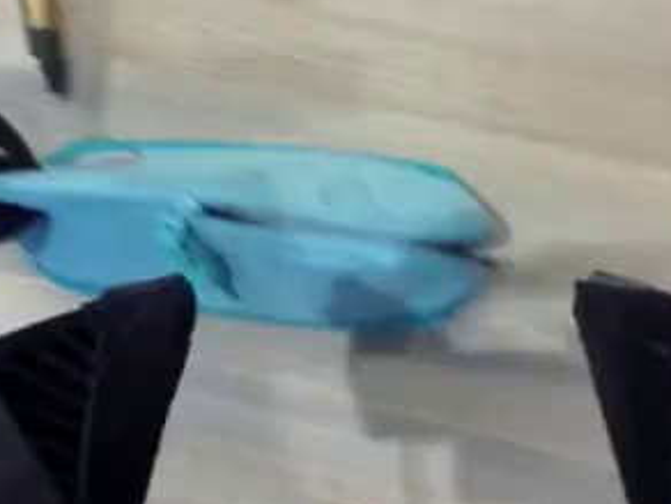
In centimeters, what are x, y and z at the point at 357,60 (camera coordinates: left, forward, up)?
(-1.1, 42.0, 9.6)

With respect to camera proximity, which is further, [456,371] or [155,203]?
[456,371]

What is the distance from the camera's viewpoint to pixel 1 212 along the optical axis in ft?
1.18

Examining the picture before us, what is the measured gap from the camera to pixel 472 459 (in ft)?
1.33

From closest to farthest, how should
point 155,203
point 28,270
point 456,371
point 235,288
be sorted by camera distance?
point 155,203
point 235,288
point 456,371
point 28,270

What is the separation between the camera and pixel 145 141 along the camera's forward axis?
42.2cm

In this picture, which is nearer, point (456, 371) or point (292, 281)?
point (292, 281)

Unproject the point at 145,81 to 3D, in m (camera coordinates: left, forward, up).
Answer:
(0.099, 0.443, 0.089)

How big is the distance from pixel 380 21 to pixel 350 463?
0.22m

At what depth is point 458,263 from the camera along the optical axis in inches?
13.34

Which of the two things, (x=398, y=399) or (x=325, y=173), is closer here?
(x=325, y=173)

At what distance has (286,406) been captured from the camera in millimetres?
425

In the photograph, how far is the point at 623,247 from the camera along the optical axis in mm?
392

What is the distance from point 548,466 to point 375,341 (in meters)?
0.10

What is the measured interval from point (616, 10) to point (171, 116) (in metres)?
0.23

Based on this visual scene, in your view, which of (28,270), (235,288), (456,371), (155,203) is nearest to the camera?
(155,203)

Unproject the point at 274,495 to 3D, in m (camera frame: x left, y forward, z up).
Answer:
(0.030, 0.425, -0.122)

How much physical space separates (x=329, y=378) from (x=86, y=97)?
196 mm

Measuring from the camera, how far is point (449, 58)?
0.41 meters

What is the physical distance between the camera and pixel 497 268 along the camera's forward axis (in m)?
0.40

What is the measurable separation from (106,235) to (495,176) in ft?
0.60

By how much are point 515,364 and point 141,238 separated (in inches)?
7.25

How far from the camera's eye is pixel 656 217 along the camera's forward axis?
0.39 metres
